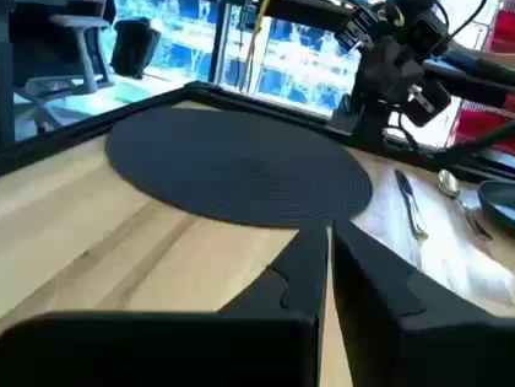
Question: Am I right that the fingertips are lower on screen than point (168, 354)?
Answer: No.

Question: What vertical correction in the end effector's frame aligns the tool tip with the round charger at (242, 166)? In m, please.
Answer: For the arm to point straight at the round charger at (242, 166), its up/down shift in the gripper's own frame is 0.122 m down.

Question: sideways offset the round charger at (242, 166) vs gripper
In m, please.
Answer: Roughly 0.080 m to the left for the round charger at (242, 166).

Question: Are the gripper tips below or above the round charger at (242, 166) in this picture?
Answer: The gripper tips appear below the round charger at (242, 166) in the picture.

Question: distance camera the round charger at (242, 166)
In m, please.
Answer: 0.538 m, roughly.

